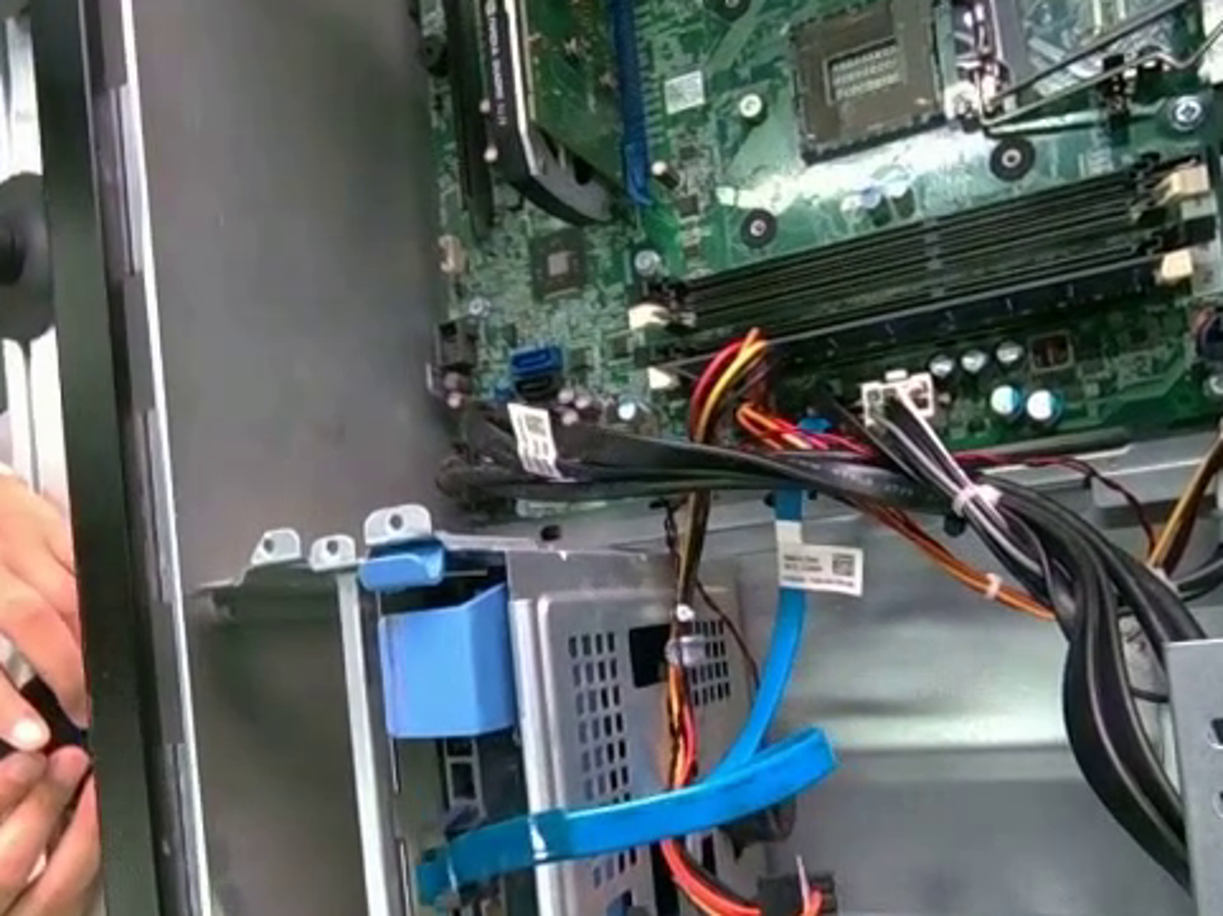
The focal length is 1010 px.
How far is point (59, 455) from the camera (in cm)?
50.6
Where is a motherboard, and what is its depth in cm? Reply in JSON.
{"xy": [947, 176], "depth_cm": 29.0}
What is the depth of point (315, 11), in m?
0.322
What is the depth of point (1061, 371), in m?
0.276
